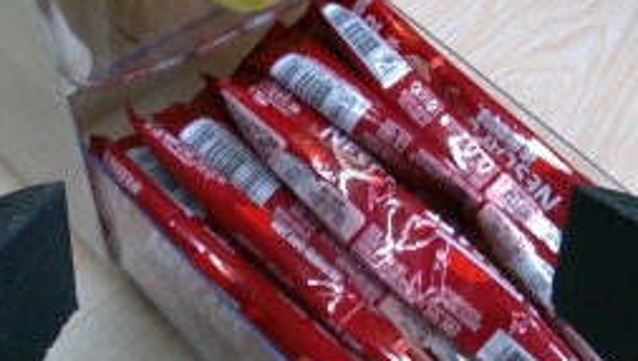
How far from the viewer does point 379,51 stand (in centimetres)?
18.1

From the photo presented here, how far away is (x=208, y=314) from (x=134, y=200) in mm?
38

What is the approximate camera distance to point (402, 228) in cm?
15.4

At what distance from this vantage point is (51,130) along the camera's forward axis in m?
0.140

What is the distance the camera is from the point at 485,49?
32.6 centimetres

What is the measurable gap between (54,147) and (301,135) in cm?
7.0

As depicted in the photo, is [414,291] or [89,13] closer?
[89,13]

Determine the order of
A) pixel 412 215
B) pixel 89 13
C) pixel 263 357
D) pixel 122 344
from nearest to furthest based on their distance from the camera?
pixel 89 13, pixel 263 357, pixel 412 215, pixel 122 344

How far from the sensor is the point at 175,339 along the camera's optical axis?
0.194 m

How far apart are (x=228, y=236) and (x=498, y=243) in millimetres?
74

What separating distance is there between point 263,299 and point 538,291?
0.073 m

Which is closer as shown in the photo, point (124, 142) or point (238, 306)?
point (238, 306)

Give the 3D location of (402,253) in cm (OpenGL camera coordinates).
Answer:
(2.2, -2.0, -15.2)

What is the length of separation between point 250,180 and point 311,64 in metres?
0.044

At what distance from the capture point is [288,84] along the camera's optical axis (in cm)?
17.5

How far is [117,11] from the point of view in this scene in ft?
0.377

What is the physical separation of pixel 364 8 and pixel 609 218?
131 mm

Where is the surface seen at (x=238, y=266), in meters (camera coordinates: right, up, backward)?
(-0.021, -0.022, -0.141)

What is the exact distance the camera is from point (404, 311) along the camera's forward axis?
0.156 meters

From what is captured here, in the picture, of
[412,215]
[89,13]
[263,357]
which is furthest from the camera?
[412,215]

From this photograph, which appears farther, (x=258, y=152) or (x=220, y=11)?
(x=258, y=152)

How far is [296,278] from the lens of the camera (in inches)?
5.58

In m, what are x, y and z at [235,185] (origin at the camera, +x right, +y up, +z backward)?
(-0.024, -0.001, -0.152)
